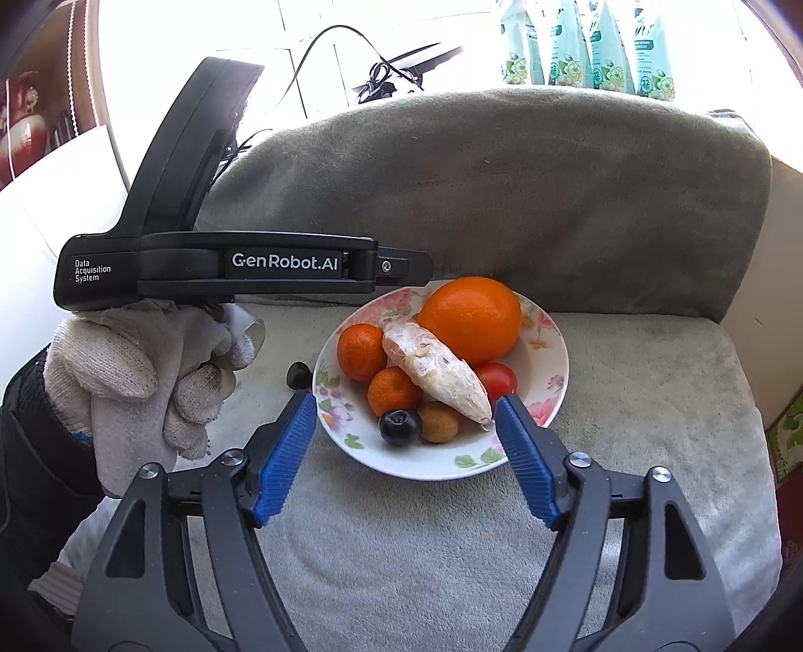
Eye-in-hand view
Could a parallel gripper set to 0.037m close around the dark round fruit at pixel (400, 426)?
yes

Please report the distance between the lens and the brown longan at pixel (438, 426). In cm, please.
17.2cm

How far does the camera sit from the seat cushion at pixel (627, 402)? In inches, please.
6.7in

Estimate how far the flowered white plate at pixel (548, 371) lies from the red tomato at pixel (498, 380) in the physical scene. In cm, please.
3.7cm

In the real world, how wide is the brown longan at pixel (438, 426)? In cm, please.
2.2cm

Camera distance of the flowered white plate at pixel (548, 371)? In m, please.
0.184m

